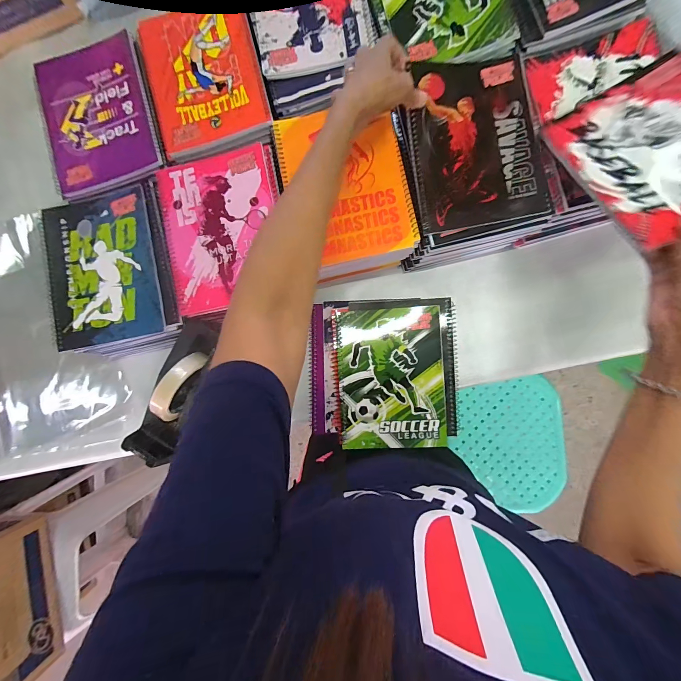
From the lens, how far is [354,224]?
0.41 metres

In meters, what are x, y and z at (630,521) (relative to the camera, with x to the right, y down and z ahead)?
(0.262, 0.163, 0.294)

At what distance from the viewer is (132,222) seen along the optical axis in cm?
42.5

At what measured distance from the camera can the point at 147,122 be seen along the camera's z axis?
17.10 inches

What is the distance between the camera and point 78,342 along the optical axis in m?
0.43

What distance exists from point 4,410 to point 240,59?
2.065ft

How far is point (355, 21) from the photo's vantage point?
0.41 metres

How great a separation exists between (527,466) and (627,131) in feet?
2.03

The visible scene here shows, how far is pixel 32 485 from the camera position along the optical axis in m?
1.16

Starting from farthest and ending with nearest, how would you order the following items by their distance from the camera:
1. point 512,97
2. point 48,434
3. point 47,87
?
point 48,434, point 47,87, point 512,97

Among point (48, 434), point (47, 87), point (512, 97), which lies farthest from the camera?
point (48, 434)

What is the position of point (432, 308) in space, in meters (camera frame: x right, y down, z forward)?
(0.129, -0.046, 0.457)

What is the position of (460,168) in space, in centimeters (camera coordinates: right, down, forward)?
(14.6, -20.8, 39.3)

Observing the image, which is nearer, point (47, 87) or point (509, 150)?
point (509, 150)

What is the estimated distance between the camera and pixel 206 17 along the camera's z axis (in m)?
0.43

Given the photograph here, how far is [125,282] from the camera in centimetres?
42.3

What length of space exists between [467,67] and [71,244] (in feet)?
1.79

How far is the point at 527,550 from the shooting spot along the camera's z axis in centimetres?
24.9

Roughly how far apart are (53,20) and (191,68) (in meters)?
0.31

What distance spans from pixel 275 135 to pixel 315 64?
10.7cm

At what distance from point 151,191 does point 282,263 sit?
295mm

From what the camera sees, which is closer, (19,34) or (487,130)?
(487,130)
